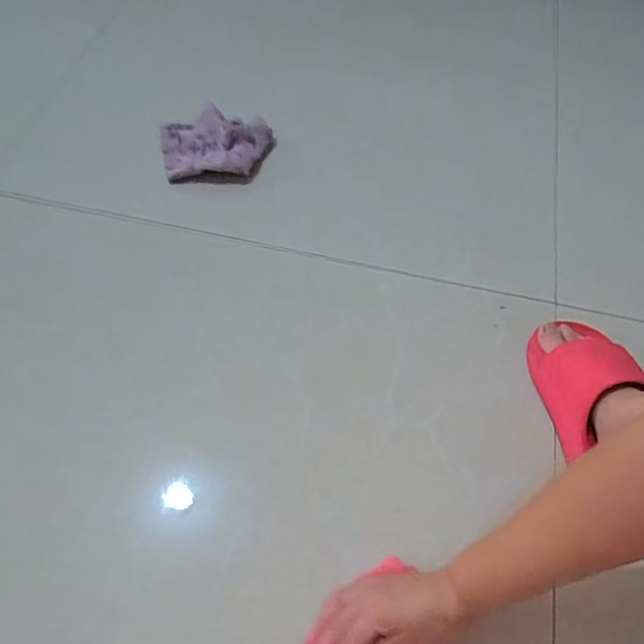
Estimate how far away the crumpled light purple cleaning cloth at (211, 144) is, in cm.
80.0
